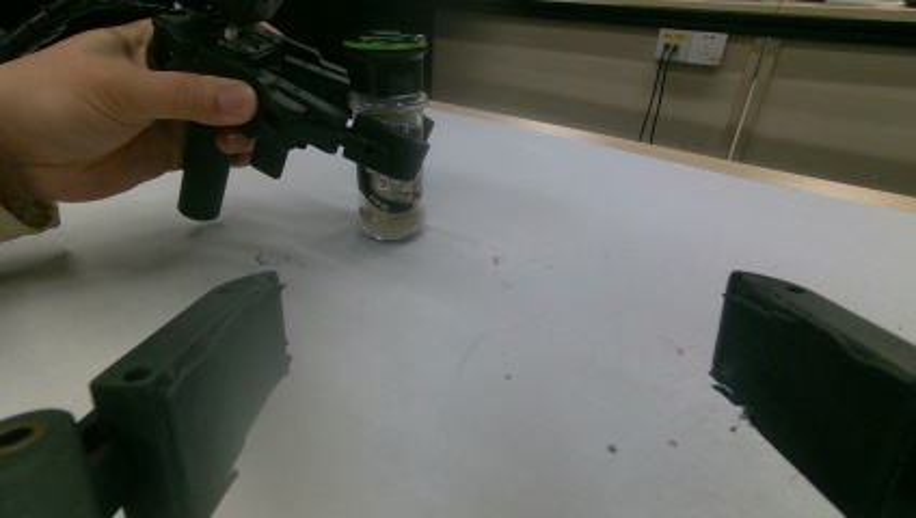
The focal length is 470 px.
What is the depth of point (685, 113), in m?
1.342
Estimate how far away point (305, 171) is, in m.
0.369
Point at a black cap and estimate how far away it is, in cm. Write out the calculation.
Position in the image: (385, 52)
Opposite edges: (348, 63), (422, 63)
Apparent size = 422 − 348 = 74 px
Physical size ≈ 3.6 cm
Distance from the camera = focal length × physical size / apparent size = 470 × 3.6 / 74 = 22.9 cm
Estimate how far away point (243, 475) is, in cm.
15.1
